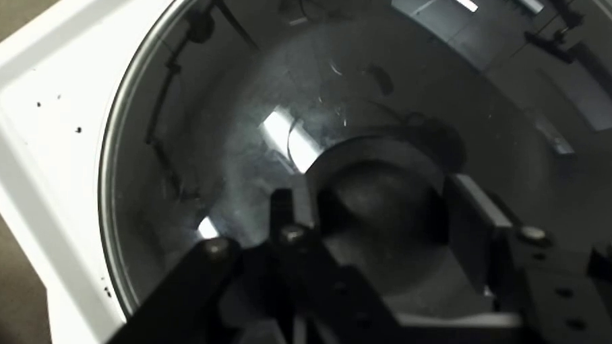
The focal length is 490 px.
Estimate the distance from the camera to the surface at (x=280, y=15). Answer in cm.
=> 24.5
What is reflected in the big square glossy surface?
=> The glossy surface is round, not square.
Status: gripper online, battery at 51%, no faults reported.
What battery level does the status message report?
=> 51%
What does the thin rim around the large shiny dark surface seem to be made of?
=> It seems to be made of metal.
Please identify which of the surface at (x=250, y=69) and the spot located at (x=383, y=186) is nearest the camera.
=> spot located at (x=383, y=186)
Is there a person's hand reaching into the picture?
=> No, no hand is visible.
